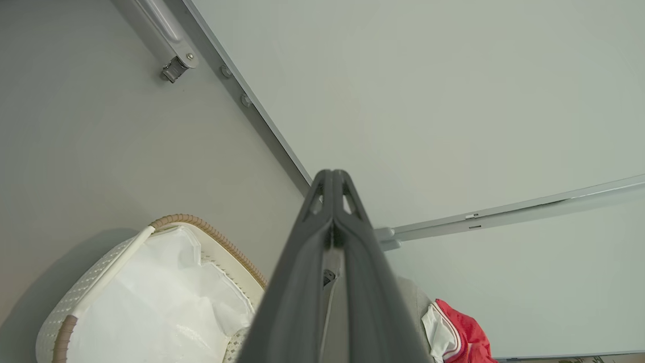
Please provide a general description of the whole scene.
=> The view shows a dark grey gripper pointing into a scene of plain, pale surfaces with metal rails. A light-coloured basket with a white lining stands at the lower left, and red, white and grey fabric is visible near the bottom, to the right of the gripper.
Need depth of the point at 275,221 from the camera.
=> 844 mm
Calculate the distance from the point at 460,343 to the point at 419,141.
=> 503 mm
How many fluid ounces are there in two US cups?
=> 16 US fluid ounces
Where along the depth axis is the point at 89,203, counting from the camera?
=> 442 mm
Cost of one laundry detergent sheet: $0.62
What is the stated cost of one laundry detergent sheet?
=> The stated cost of one laundry detergent sheet is $0.62.
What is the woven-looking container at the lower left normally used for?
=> It is normally used for holding or carrying household items such as laundry.
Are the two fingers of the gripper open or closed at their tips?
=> The fingers of the gripper are closed, with their tips together.
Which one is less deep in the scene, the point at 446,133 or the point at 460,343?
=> the point at 460,343
